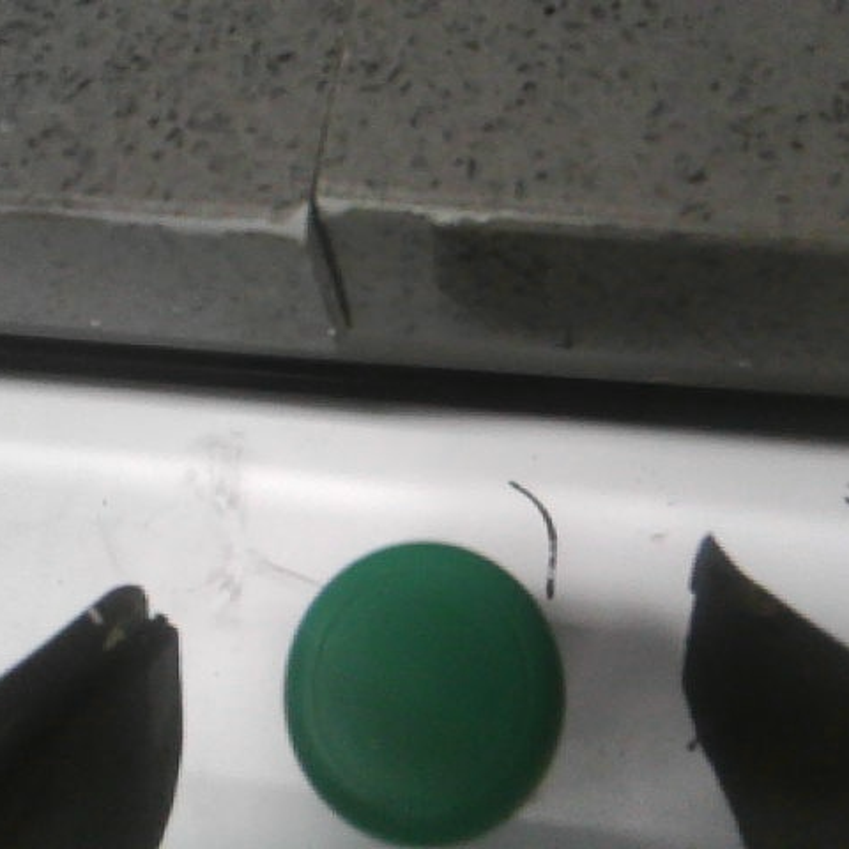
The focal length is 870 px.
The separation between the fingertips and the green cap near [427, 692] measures 0.7 cm.
